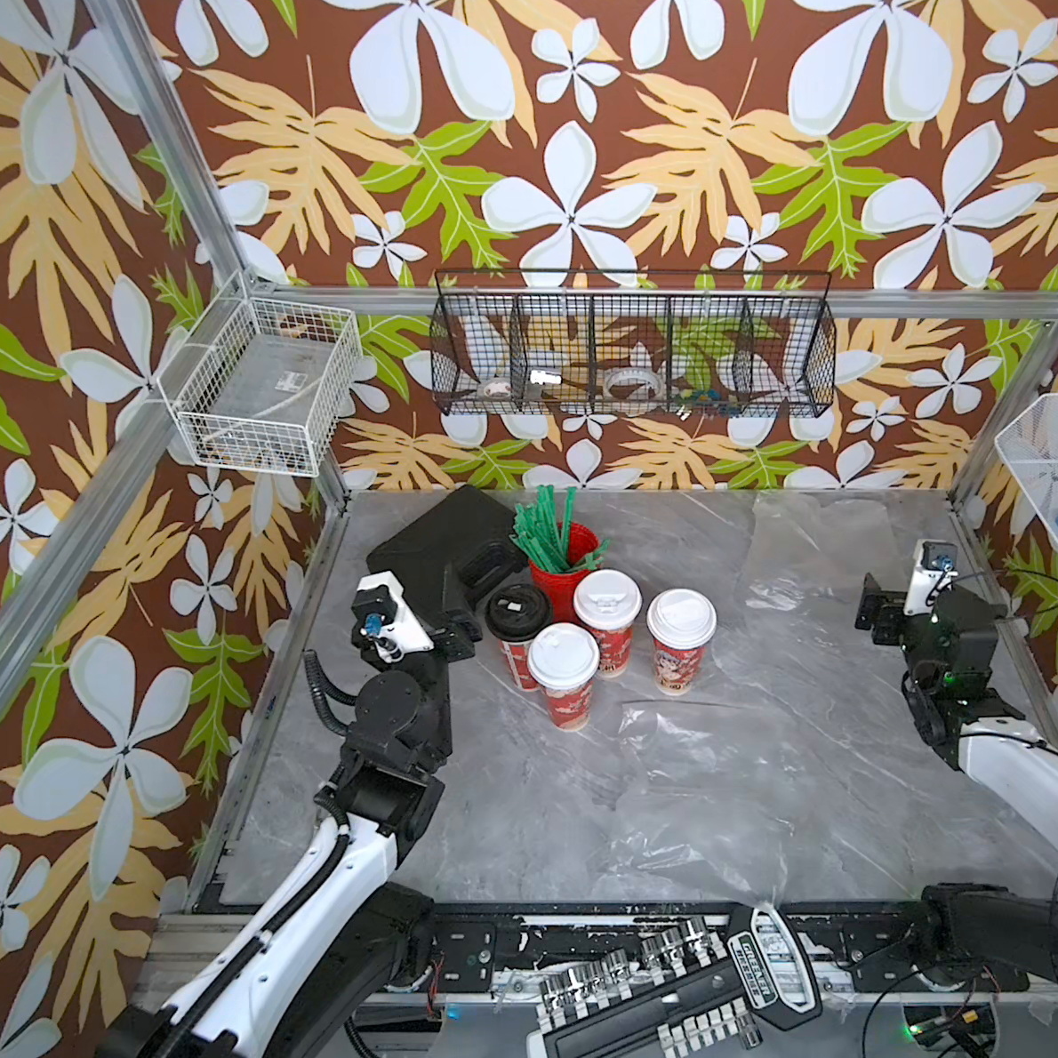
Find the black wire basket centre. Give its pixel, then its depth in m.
(683, 340), 0.977 m
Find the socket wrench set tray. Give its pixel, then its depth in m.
(686, 991), 0.727 m
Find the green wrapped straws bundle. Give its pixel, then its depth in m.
(546, 539), 0.970 m
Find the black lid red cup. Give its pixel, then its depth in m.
(515, 612), 0.849 m
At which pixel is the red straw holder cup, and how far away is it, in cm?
(581, 539), 98.8 cm
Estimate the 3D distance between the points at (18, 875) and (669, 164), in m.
1.02
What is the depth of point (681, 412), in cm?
95.9
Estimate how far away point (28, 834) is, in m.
0.60
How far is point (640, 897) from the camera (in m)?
0.81
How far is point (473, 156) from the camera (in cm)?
80.8
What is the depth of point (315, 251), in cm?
90.5
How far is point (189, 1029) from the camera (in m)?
0.41
